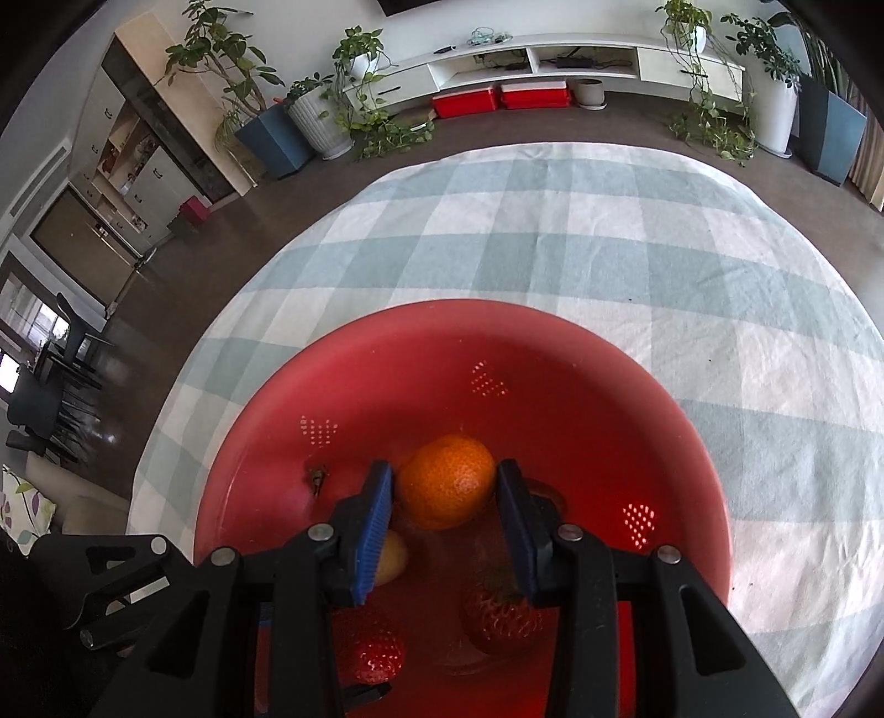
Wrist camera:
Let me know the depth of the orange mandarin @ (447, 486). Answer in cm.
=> 11.1
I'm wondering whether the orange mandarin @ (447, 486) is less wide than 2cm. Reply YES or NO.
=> NO
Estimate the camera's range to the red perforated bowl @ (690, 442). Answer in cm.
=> 7.5
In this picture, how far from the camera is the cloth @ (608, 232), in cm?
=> 18.6
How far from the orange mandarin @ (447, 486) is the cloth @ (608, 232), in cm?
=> 18.6
